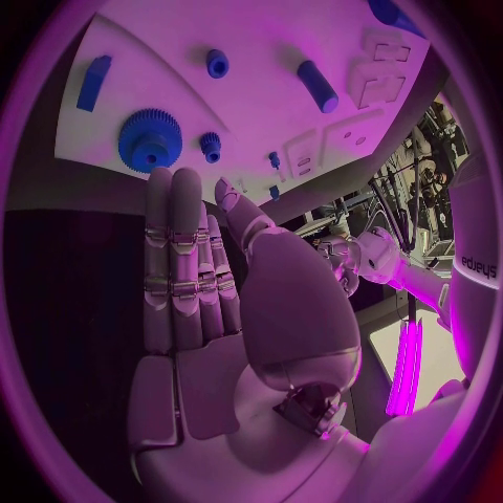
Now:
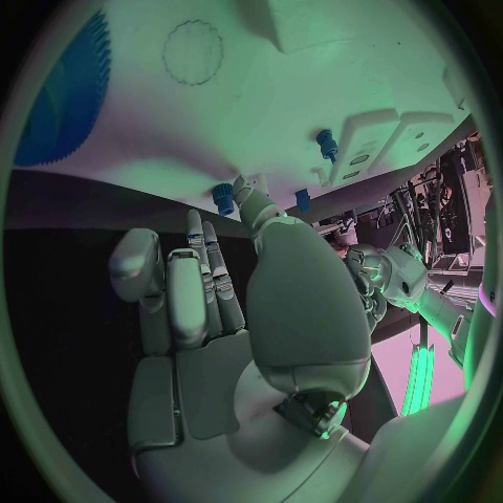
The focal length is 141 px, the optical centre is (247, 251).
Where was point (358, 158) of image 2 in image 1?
[303, 161]
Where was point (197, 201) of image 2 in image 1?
[206, 197]
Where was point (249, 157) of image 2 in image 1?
[234, 172]
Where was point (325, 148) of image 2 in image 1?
[273, 161]
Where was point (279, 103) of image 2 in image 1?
[243, 148]
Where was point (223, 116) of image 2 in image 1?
[220, 158]
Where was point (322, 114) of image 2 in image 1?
[266, 147]
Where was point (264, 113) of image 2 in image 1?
[237, 154]
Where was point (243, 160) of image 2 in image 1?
[231, 174]
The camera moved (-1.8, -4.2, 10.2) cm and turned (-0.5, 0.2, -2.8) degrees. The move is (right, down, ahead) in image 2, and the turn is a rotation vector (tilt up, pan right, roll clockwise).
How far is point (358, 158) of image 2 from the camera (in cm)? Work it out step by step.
In image 1: (303, 161)
Lens distortion: too large to triangulate
Depth: about 11.2 cm
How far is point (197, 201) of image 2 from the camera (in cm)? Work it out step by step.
In image 1: (206, 197)
Lens distortion: too large to triangulate
Depth: about 13.9 cm
